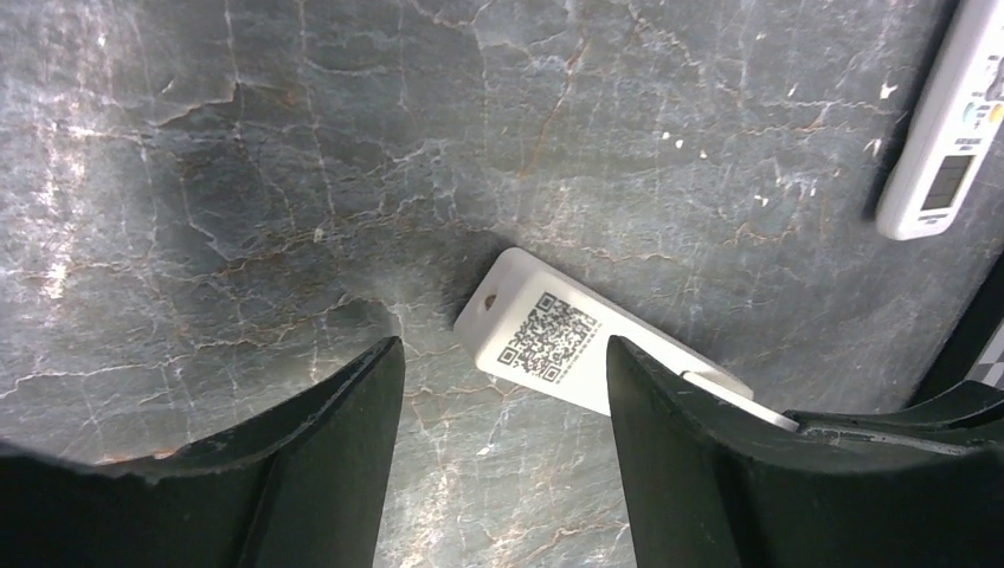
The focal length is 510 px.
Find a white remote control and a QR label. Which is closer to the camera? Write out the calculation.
White remote control: at (957, 118), depth ≈ 21.4 cm
QR label: at (541, 352), depth ≈ 15.7 cm
Comparison: 15.7 < 21.4
Answer: QR label
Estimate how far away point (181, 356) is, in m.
0.128
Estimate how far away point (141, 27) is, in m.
0.099
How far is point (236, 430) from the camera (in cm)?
8.4
